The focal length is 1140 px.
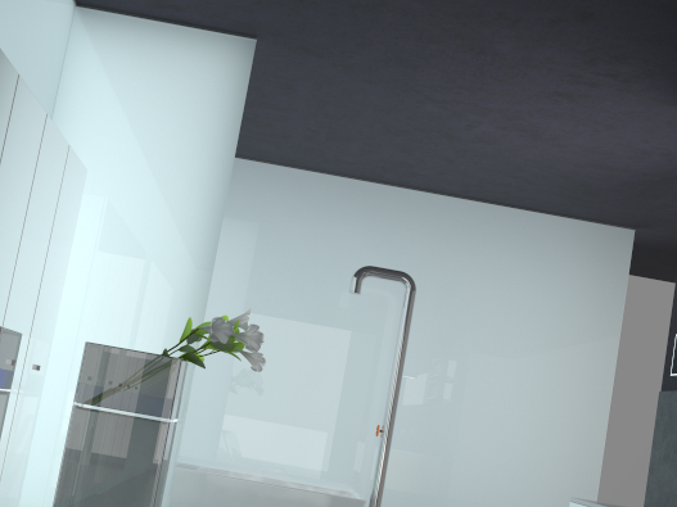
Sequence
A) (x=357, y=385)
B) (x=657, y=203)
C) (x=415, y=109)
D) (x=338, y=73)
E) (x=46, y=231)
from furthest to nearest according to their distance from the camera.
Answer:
1. (x=357, y=385)
2. (x=657, y=203)
3. (x=415, y=109)
4. (x=338, y=73)
5. (x=46, y=231)

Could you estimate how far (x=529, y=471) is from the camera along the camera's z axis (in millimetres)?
11408

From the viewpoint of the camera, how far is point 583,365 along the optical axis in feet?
38.0

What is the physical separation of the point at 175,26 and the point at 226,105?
0.66 metres

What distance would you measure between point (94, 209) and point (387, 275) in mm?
3853

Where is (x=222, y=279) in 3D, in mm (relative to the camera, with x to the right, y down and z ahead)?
(-1169, 260, 11477)

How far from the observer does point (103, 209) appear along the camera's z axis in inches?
301

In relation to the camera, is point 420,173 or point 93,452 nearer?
point 93,452

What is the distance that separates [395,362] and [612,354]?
7.95ft

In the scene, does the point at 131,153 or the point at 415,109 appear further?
the point at 415,109

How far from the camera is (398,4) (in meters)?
6.85

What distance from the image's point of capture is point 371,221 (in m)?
11.7

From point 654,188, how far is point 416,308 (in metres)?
2.72

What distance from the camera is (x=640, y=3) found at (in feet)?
20.5

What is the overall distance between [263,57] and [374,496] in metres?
4.39

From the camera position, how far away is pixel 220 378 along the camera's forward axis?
37.2 feet

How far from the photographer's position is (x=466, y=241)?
38.4 feet

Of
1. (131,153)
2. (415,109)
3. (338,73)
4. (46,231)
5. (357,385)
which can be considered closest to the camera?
(46,231)

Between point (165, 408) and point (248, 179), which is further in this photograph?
point (248, 179)

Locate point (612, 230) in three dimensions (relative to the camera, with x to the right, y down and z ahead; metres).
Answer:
(2.82, -0.24, 11.81)

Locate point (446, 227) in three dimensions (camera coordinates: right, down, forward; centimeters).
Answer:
(110, -26, 1170)

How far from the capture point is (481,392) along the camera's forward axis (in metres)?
11.5

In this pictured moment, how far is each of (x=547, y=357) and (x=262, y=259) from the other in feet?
10.0
